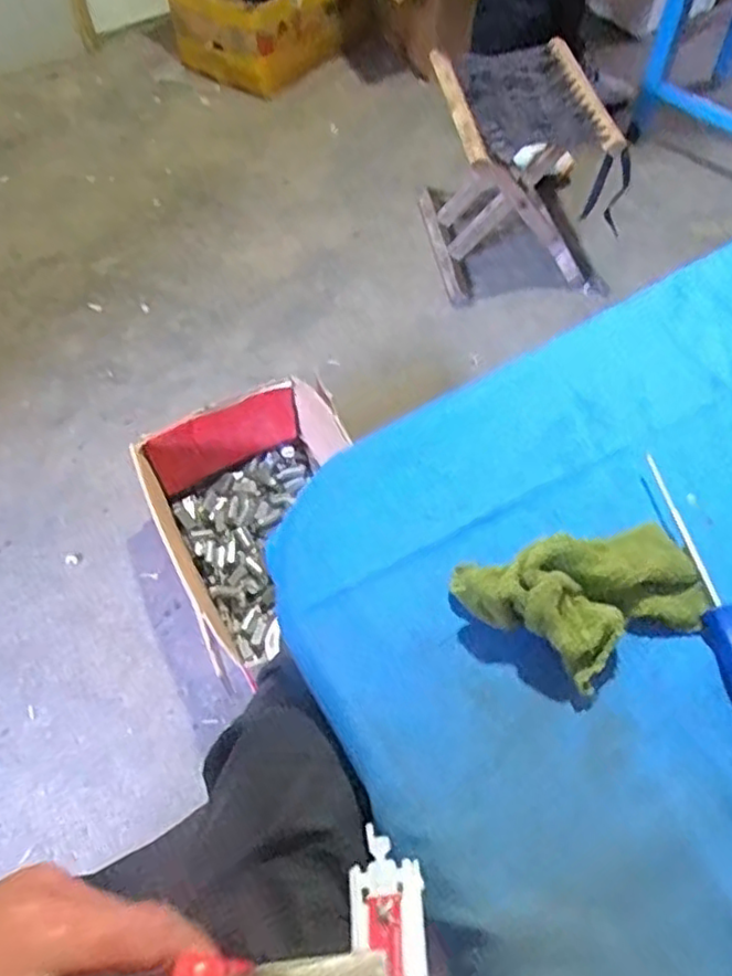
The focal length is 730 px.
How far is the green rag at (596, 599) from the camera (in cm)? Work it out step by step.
Opposite edges: (473, 618), (685, 550)
Actual size ≈ 11.8 cm
Size in the image = √((685 - 473)² + (618 - 550)²) = 223 px
Depth = focal length × actual size / size in the image = 730 × 11.8 / 223 = 38.6 cm
